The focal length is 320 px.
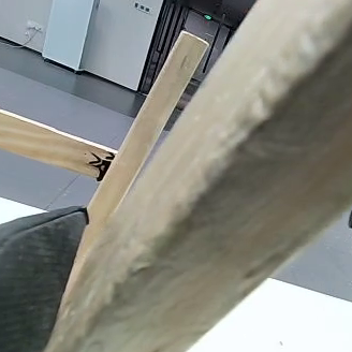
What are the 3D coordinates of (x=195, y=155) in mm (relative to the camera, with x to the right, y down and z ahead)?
(4, -4, 67)

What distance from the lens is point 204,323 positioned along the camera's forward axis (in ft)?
0.231

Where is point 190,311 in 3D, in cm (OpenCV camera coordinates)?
(0.3, 2.9, 6.8)

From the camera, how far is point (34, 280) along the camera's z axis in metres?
0.075

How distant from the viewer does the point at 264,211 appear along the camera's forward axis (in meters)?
0.060

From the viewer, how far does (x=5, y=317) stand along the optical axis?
66 mm

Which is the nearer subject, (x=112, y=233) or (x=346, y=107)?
(x=346, y=107)

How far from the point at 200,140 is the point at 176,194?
0.52 inches

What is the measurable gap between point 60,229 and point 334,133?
69 millimetres

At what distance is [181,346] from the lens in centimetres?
7.4

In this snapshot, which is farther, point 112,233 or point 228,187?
point 112,233

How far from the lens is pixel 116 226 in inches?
3.44

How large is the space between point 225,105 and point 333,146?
0.023m

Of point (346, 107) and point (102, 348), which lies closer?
point (346, 107)

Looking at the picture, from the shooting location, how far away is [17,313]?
70mm

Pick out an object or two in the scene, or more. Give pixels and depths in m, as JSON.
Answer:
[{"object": "slanted leg", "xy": [287, 114], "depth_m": 0.052}]

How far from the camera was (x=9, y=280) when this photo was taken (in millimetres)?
67

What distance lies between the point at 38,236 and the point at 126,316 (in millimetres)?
27
